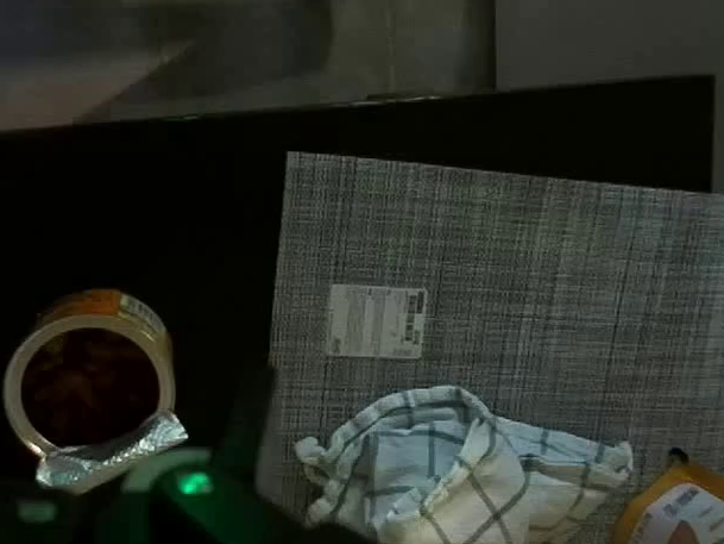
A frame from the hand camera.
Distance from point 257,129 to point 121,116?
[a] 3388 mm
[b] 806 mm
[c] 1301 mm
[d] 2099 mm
b
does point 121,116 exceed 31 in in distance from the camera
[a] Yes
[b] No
a
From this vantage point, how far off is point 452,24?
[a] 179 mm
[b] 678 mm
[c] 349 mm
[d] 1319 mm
d
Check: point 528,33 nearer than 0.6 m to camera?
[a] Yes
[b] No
b
